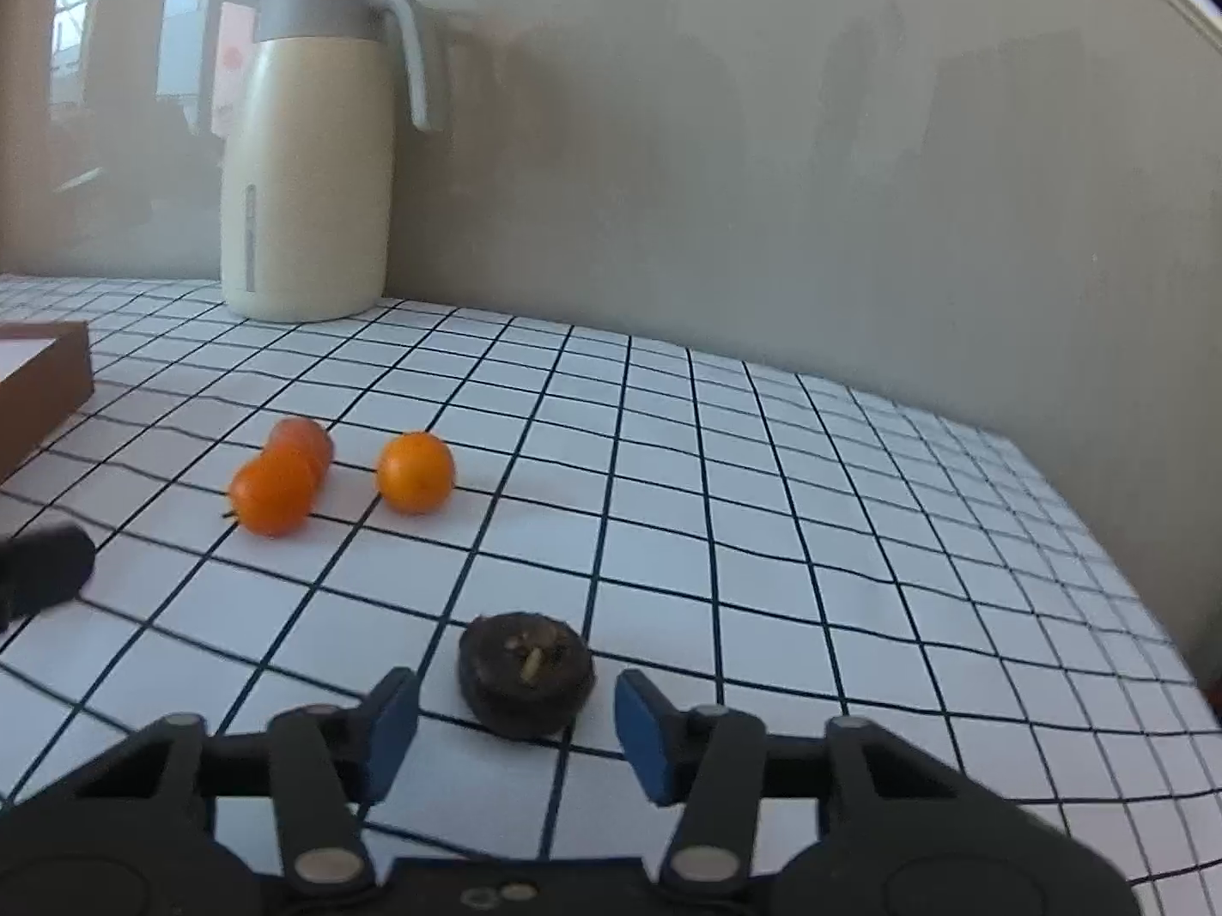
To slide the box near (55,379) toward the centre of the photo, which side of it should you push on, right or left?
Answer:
left
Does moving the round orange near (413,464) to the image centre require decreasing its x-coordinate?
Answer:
no
